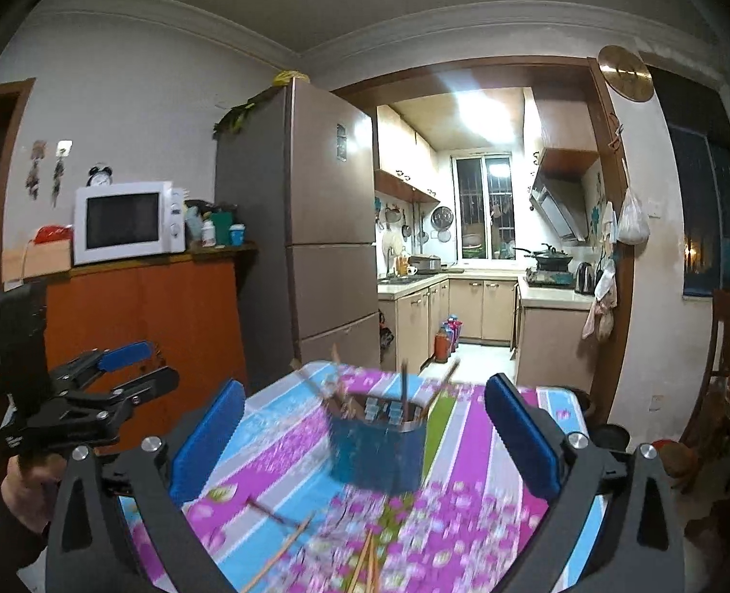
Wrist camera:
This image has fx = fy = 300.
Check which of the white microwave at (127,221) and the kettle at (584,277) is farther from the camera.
The kettle.
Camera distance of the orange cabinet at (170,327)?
0.842 m.
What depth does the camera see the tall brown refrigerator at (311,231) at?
1.073 m.
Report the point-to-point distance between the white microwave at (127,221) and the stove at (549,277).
2.394 m.
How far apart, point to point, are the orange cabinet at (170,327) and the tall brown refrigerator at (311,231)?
0.619 m.
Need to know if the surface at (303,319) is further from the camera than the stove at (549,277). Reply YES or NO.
NO.
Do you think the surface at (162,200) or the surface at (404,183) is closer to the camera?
The surface at (162,200).
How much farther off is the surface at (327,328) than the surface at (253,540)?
0.912 m.
